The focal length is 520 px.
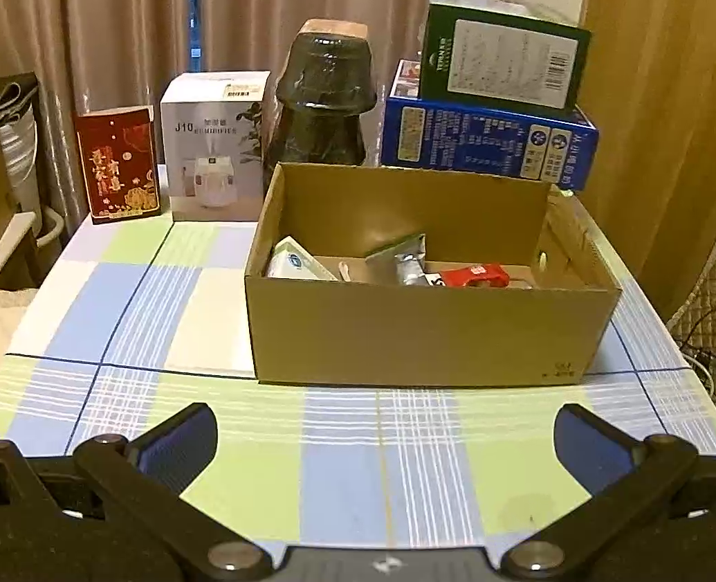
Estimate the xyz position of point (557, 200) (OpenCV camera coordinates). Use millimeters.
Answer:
(233, -106, 568)

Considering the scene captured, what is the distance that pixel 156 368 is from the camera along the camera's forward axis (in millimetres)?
496

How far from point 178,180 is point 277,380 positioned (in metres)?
0.333

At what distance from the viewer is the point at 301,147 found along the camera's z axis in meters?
0.633

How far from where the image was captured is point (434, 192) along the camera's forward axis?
59.6cm

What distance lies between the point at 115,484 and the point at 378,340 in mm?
385

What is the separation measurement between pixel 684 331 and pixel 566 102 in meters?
0.701

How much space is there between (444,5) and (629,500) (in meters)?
0.591

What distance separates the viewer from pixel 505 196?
1.967 feet

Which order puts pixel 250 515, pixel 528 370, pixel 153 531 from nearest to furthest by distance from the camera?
pixel 153 531, pixel 250 515, pixel 528 370

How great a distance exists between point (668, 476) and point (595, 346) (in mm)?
439

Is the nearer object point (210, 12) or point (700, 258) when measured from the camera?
point (700, 258)

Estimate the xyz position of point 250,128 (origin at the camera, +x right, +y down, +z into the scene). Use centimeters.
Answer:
(-13.8, -20.5, 62.3)

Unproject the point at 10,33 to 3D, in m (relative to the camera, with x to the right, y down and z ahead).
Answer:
(-1.197, -0.859, 1.299)

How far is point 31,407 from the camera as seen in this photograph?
0.435m

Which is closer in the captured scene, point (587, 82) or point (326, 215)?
point (326, 215)

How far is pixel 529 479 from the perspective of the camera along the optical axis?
1.369ft

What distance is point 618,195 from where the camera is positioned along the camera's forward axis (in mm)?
907

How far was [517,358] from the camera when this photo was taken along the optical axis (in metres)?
0.475

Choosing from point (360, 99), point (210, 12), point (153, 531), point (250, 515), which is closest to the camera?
point (153, 531)

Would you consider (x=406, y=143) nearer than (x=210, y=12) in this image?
Yes

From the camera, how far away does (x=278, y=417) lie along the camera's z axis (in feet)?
1.527

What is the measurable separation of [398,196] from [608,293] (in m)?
0.273
